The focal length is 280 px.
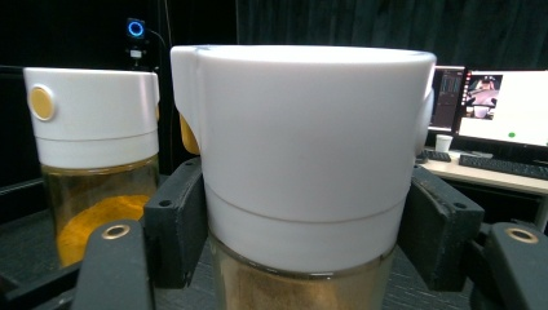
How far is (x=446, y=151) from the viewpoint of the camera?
142.1 cm

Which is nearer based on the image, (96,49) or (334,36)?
(96,49)

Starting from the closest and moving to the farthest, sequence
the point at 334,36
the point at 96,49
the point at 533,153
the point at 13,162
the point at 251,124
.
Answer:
the point at 251,124
the point at 13,162
the point at 96,49
the point at 533,153
the point at 334,36

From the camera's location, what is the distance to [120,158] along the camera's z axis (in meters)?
0.140

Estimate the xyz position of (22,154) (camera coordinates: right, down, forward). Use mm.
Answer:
(-789, -1, 877)

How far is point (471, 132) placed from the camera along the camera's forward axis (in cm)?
138.4

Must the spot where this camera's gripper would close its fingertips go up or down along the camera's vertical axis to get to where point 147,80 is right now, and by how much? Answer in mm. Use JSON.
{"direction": "up", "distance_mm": 45}

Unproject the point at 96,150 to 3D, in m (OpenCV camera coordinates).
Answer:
(-0.084, -0.002, 0.133)

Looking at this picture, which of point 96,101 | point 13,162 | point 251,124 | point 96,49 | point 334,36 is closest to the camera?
point 251,124

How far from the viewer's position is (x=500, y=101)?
51.44 inches

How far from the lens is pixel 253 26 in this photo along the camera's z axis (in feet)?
6.684

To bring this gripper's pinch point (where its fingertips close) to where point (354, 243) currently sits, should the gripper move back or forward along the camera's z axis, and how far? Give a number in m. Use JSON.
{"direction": "back", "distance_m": 0.046}

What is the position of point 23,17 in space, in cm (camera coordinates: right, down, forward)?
(-75.6, -41.6, 84.8)

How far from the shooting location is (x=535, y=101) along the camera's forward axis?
1.240 meters

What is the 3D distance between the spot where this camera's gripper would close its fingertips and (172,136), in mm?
1417

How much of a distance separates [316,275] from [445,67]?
5.396 ft

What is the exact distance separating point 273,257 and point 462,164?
144.0cm

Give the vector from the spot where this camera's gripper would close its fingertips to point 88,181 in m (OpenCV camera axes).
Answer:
(-0.099, 0.007, 0.024)

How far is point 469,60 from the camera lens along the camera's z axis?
146.4 centimetres

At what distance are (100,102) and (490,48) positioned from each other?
5.976 ft

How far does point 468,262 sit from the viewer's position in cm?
6.8

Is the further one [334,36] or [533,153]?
[334,36]

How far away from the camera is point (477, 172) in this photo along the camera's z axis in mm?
1158

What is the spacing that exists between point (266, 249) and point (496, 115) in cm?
165.5

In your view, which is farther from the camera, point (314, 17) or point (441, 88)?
point (314, 17)
